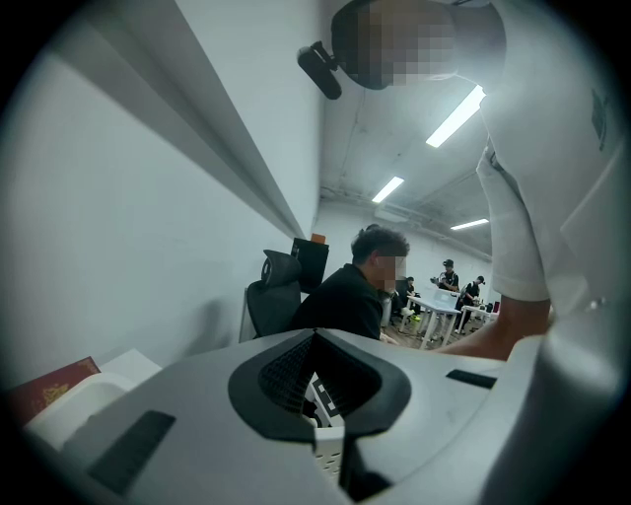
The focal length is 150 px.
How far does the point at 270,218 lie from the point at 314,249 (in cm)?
50.7

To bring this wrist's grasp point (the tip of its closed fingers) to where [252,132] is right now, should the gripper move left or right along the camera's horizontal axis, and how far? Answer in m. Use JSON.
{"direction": "left", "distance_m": 0.237}

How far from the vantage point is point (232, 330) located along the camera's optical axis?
966mm

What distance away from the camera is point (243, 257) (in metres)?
0.96

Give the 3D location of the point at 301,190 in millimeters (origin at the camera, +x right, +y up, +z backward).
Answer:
(-166, 685, -1583)

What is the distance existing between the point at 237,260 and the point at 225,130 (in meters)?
0.72

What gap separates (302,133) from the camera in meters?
1.05

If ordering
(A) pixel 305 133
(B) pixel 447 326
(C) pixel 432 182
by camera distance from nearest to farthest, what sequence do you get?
(A) pixel 305 133
(B) pixel 447 326
(C) pixel 432 182

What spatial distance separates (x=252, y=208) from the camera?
93.2cm

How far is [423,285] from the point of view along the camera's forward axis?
4479 mm

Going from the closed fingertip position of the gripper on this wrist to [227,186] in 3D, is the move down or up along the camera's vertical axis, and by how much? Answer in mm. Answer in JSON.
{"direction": "up", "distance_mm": 364}

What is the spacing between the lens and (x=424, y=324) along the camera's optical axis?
2.48 meters

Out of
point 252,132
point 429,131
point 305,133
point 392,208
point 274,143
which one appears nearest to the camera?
point 252,132

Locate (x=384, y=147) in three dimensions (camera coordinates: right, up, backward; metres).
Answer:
(1.248, 1.927, -2.262)

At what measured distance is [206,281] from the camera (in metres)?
0.62

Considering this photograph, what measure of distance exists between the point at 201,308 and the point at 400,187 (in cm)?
431.8

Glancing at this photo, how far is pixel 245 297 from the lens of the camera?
44.01 inches

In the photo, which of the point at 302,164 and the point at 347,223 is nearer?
the point at 302,164

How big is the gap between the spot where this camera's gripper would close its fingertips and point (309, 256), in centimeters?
136.7

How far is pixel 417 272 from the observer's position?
4.53 metres

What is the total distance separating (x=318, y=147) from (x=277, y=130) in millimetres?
1920

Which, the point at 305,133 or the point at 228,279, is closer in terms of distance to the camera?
the point at 228,279

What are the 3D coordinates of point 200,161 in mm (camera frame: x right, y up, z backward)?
(-420, 331, -410)

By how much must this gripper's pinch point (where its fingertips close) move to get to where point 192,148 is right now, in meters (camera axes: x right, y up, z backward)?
(-0.424, 0.404, -0.244)

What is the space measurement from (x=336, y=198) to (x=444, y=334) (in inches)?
185.52

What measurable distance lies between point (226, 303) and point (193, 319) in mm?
293

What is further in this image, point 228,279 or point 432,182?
point 432,182
